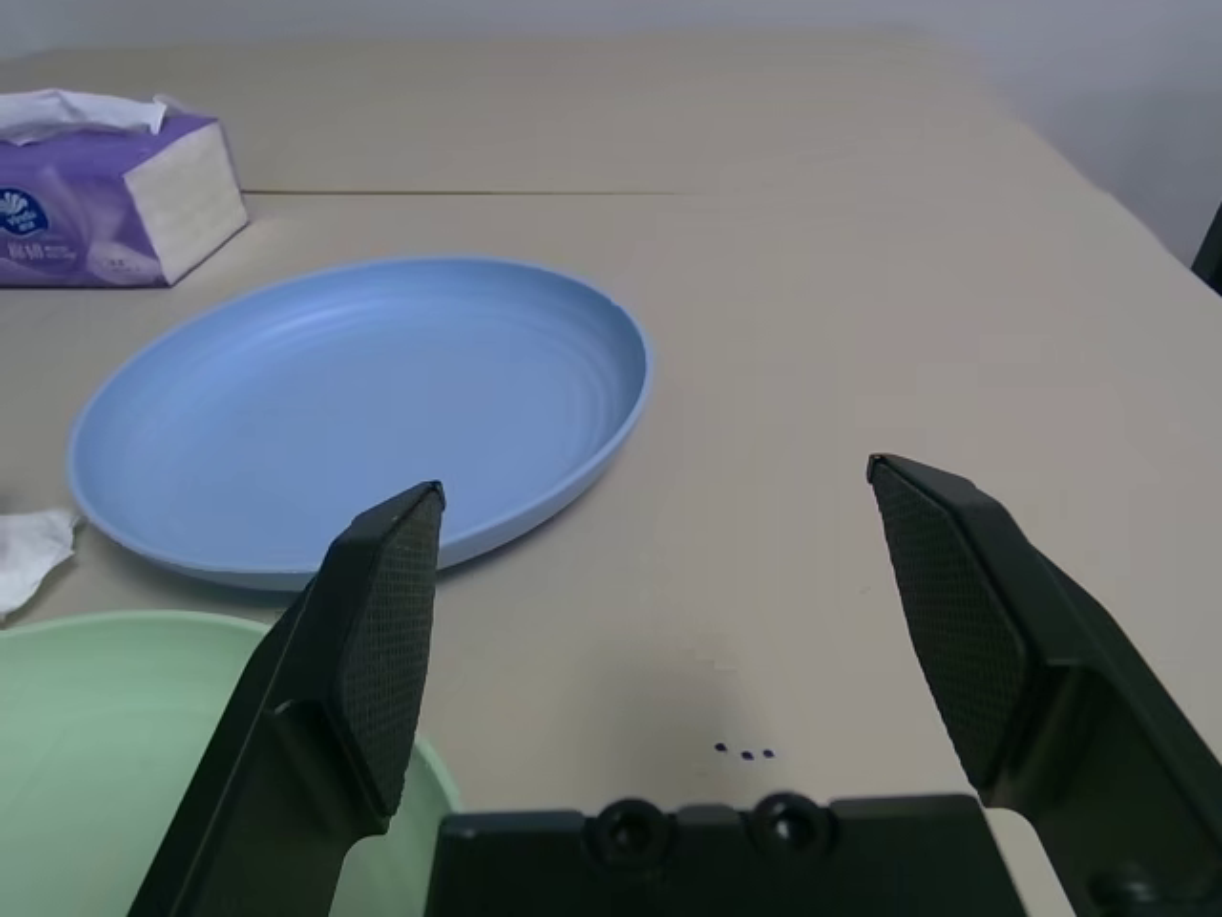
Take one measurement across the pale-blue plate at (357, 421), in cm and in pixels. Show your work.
Real size: about 19.2 cm
Edges: (68, 466), (649, 377)
Size in pixels = sqrt((649 - 68)^2 + (466 - 377)^2) = 588 px
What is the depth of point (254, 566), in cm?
20.5
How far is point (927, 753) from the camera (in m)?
0.19
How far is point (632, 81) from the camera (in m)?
0.70
